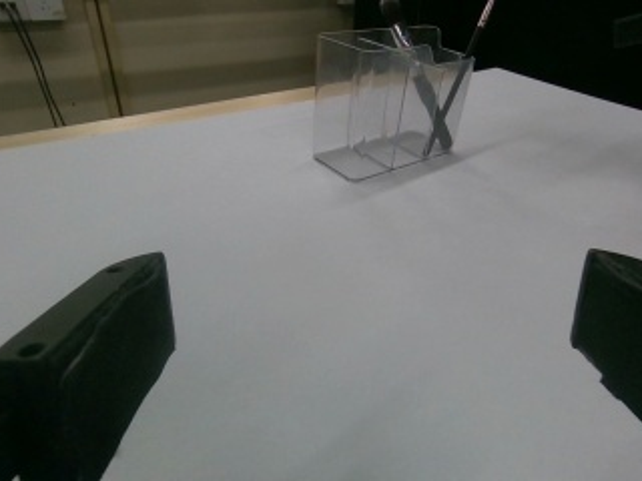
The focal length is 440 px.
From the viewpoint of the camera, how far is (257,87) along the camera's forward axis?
1646mm

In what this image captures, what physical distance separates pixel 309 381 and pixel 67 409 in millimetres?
143

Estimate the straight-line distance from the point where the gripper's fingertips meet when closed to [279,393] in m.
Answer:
0.100

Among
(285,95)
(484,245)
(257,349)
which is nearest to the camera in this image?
(257,349)

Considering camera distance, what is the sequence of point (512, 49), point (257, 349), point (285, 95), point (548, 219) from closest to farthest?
1. point (257, 349)
2. point (548, 219)
3. point (285, 95)
4. point (512, 49)

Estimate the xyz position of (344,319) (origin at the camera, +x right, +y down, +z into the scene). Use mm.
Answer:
(12, 41, 225)

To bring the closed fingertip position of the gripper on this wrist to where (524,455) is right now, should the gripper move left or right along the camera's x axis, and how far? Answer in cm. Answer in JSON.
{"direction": "right", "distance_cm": 6.8}

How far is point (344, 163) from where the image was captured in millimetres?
348

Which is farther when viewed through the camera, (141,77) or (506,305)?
(141,77)

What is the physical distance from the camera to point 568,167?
0.398 metres

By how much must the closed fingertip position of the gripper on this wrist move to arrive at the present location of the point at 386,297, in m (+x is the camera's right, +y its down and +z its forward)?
(0.024, 0.025, 0.127)

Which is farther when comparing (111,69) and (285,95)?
(111,69)

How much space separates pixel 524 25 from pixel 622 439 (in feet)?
3.607

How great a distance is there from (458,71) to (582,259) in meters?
0.176

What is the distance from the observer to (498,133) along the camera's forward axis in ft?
1.493

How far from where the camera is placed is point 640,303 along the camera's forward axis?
74 mm

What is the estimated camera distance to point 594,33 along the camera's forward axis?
88.1 centimetres

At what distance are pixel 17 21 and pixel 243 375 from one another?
53.49 inches

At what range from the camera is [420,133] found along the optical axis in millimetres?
362

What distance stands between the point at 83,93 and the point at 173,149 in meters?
1.167

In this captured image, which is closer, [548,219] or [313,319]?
[313,319]

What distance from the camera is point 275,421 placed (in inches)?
6.93

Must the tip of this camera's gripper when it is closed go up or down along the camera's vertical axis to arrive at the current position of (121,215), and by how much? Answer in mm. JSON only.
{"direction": "up", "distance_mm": 23}

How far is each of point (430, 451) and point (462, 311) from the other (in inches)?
3.38

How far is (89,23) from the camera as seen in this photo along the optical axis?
4.052 ft

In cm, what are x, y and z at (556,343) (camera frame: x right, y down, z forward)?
(12.1, 5.3, 21.9)

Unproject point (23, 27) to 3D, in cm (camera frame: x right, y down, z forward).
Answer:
(-78.5, -56.3, 114.7)
